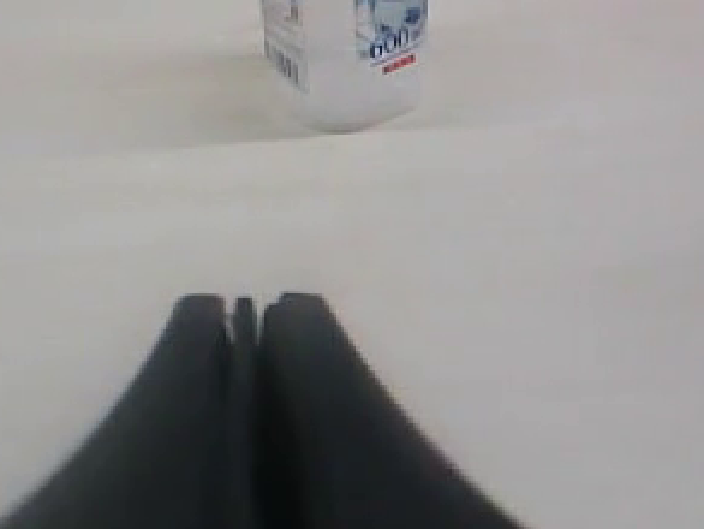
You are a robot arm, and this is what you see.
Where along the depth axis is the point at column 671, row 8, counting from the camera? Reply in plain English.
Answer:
From the viewpoint of this photo, the point at column 671, row 8 is 56.8 cm away.
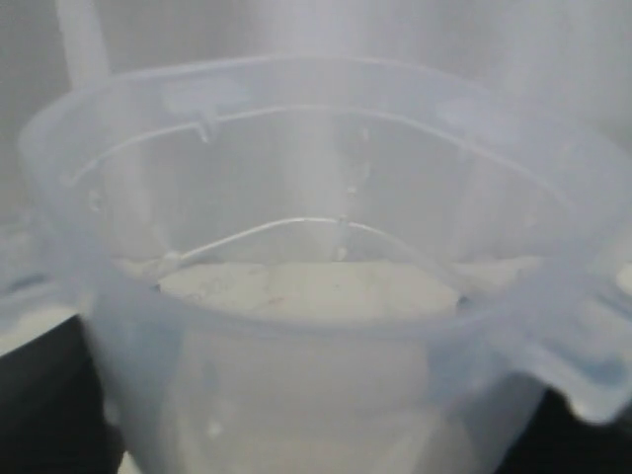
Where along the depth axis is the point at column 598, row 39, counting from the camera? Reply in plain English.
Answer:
From the viewpoint of this photo, the point at column 598, row 39 is 30.6 cm away.
